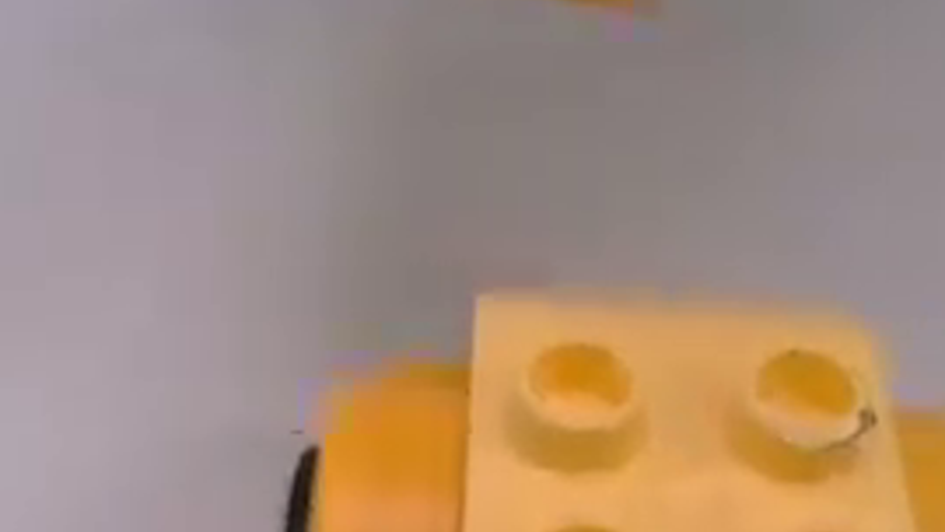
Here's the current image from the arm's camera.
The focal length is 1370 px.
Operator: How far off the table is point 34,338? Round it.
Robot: roughly 0 cm
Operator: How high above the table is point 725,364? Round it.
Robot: roughly 4 cm
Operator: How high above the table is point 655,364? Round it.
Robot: roughly 4 cm
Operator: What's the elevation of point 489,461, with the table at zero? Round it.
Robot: roughly 4 cm
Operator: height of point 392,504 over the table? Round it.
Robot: roughly 3 cm
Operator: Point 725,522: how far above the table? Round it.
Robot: roughly 4 cm
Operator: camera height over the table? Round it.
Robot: roughly 11 cm
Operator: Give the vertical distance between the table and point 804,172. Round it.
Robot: roughly 0 cm
